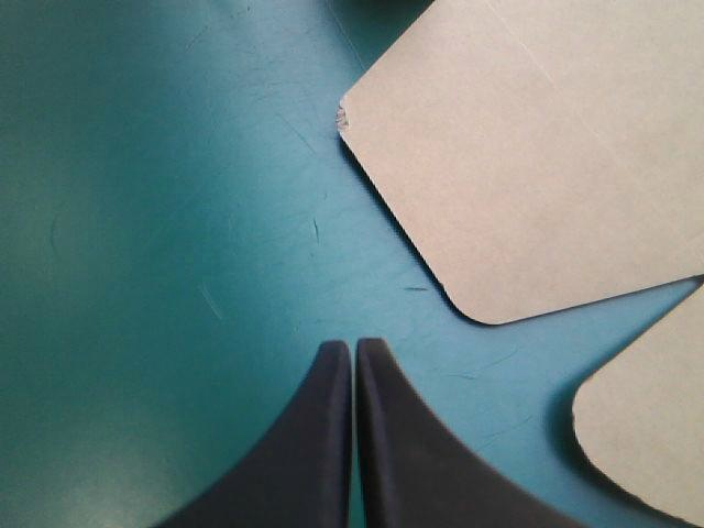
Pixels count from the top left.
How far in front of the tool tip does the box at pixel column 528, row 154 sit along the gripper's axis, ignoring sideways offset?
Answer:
12.3cm
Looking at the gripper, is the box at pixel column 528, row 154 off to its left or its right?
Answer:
Right
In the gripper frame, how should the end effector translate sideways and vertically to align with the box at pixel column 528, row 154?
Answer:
Right 7.5cm, then up 2.4cm
